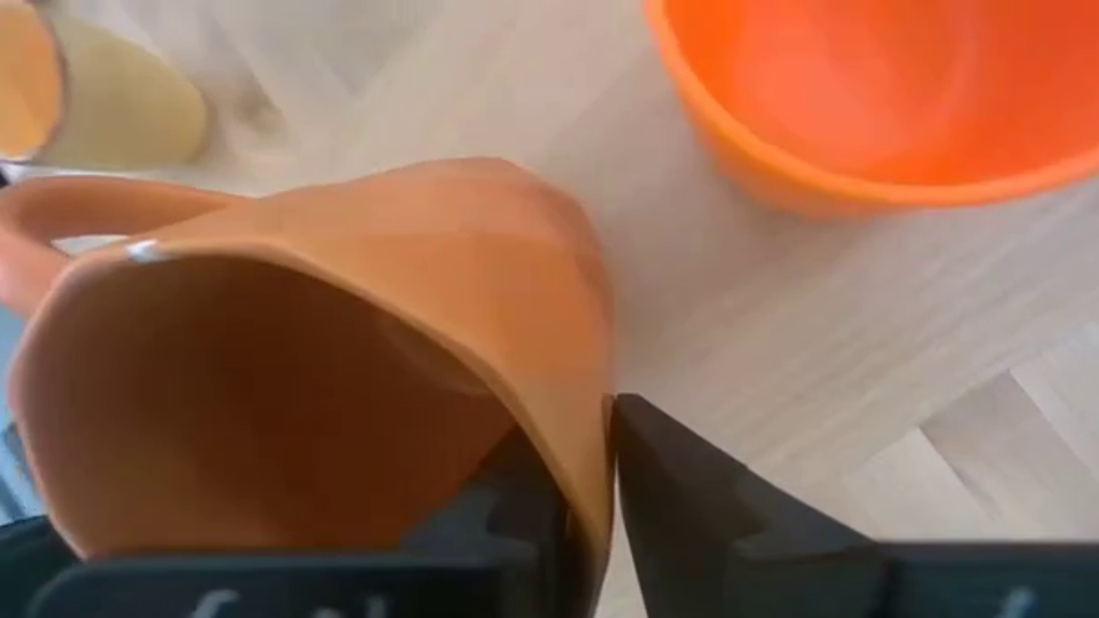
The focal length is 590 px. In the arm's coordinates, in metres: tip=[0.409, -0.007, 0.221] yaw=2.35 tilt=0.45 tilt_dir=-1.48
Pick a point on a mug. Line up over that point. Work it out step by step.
Mug: pixel (79, 102)
Spot straight below the gripper: (670, 367)
Gap right in the image ≈ -0.320 m
Gap up in the image ≈ 0.124 m
Image right, in the arm's axes = (cos(yaw), sin(yaw)) = (cos(2.35), sin(2.35)) = (-0.703, 0.711)
Image up, in the arm's axes = (-sin(yaw), cos(yaw)) = (-0.711, -0.703)
Move = gap right * image right + gap up * image up = -0.320 * (-0.703, 0.711) + 0.124 * (-0.711, -0.703) = (0.137, -0.315) m
New position = tip + move = (0.409, -0.007) + (0.137, -0.315) = (0.546, -0.322) m
Length of the move = sqrt(0.137^2 + (-0.315)^2) = 0.344 m
Lined up to begin with (within 0.02 m)? 0.344 >= 0.02, so no
